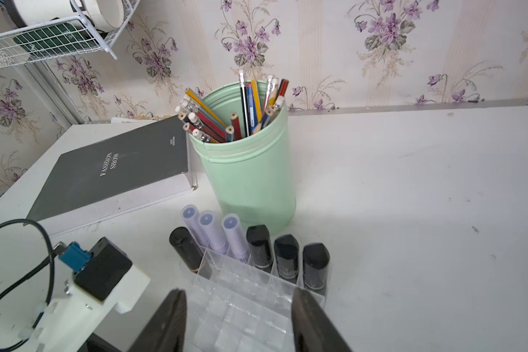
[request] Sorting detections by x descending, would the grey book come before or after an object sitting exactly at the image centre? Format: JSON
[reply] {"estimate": "after"}
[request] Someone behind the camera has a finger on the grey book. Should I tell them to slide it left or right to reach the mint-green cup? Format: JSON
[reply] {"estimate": "right"}
